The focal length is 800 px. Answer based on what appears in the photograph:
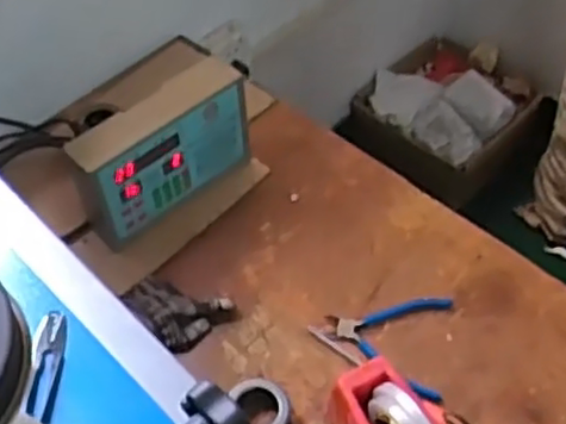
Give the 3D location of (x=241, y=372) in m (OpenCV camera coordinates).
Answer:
(-0.046, 0.178, 0.884)

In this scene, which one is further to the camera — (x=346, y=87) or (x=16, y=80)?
(x=346, y=87)

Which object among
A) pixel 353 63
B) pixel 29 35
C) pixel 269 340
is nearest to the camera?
pixel 269 340

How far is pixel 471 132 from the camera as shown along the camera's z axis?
1.678m

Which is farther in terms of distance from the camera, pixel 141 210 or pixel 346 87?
pixel 346 87

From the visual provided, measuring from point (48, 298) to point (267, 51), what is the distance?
2.720 feet

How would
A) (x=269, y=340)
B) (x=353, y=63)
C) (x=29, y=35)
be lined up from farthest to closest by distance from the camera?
(x=353, y=63) → (x=29, y=35) → (x=269, y=340)

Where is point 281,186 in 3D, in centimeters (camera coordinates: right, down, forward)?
(-0.2, -3.3, 103.1)

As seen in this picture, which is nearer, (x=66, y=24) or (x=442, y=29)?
(x=66, y=24)

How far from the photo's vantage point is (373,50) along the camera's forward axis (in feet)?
5.679

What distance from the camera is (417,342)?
35.37 inches

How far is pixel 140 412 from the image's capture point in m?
0.635

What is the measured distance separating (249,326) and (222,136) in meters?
0.238

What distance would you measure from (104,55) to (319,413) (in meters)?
0.600

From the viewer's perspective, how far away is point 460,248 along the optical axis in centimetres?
97.2

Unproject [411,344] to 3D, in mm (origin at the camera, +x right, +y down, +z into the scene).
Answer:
(144, 149, 897)

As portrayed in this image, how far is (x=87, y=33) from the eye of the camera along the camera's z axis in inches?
42.81

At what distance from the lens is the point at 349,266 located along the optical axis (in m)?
0.956

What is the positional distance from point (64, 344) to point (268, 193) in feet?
1.408

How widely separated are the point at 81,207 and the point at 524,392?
0.564 m

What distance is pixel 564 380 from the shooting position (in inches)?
33.84

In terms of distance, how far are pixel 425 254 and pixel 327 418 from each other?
244 millimetres

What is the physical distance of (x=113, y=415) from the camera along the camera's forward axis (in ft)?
2.068
